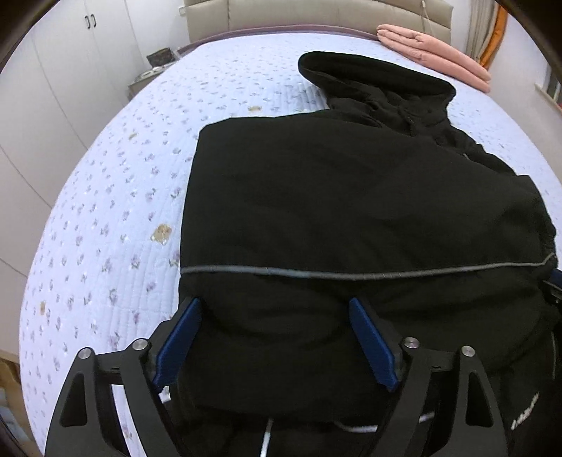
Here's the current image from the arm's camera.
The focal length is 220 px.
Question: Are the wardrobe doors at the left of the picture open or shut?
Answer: They are shut.

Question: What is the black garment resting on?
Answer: The black garment is resting on a bed covered with a patterned white sheet.

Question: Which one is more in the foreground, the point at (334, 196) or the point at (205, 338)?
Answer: The closer one is the point at (205, 338).

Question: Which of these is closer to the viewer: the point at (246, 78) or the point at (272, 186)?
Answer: Pretty sure it's the point at (272, 186).

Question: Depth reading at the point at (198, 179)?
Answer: Depth: 5.7 in.

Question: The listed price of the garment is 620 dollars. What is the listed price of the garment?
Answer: 620 dollars

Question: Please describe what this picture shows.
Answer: A black garment with a light piping line lies on a bed with a floral-patterned sheet, with two black gripper fingers with blue pads in the foreground and a pink folded fabric near the headboard.

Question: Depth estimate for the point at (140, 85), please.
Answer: Around 40.4 in.

